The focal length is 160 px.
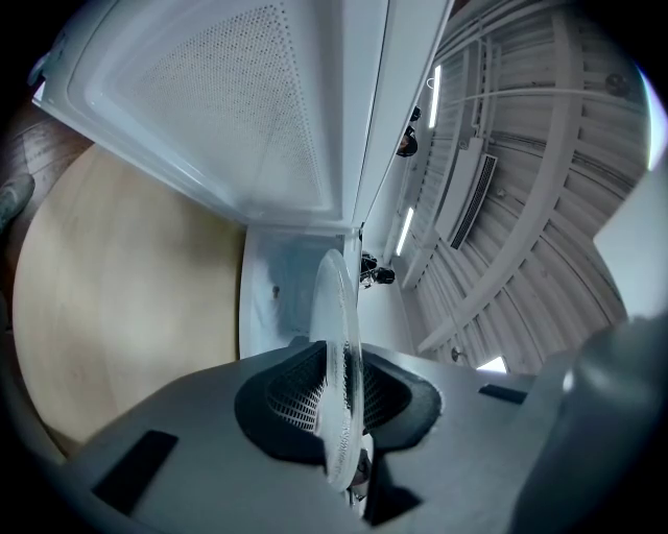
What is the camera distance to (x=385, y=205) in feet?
13.204

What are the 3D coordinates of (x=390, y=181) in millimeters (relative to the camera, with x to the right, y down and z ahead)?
(1426, -2167, 3580)

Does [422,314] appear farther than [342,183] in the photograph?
Yes

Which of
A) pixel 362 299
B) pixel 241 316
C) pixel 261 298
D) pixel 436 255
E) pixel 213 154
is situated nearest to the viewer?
pixel 213 154

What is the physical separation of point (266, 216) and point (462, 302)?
252.6cm

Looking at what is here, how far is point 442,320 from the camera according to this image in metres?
2.573

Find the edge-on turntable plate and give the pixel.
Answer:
[339, 343]

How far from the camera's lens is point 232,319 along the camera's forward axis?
0.297 m

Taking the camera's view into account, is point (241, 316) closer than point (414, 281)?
Yes

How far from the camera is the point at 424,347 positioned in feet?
8.487

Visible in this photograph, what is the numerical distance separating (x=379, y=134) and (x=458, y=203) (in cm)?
268.3

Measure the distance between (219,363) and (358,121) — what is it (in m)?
0.410

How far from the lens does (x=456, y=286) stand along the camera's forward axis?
7.513ft

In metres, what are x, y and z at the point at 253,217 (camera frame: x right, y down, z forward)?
(-0.147, -0.091, 0.260)

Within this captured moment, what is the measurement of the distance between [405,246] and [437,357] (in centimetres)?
299.0

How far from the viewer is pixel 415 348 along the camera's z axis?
2.771 m

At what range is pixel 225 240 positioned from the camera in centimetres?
26.7

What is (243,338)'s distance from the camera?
29.5 centimetres
